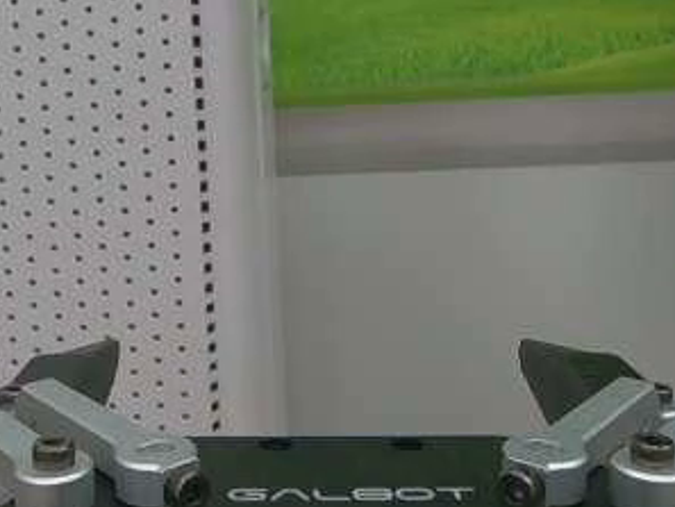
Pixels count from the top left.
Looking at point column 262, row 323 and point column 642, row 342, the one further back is point column 642, row 342.
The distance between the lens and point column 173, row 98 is 58.9 centimeters.
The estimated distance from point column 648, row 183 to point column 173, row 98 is 72.5 centimeters.
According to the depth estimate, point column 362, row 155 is 112.4 centimeters from the camera.
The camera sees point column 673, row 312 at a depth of 115.7 centimeters.
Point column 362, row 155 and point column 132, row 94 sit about 56.1 centimeters from each other.
